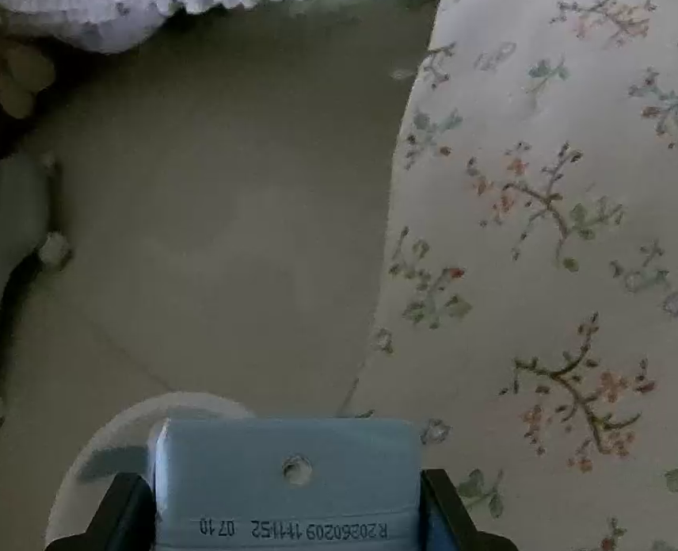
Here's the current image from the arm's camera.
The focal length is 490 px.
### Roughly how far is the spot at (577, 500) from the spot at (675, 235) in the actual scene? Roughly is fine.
Around 9 centimeters, point to point.

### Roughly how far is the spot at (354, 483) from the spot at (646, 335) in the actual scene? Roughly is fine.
Around 11 centimeters, point to point.

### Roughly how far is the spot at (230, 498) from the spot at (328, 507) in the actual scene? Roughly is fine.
Around 2 centimeters, point to point.

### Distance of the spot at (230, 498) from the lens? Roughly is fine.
Close to 9 centimeters.

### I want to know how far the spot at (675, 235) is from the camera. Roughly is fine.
It's 15 centimeters away.

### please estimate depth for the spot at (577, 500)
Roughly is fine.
Somewhere near 14 centimeters.

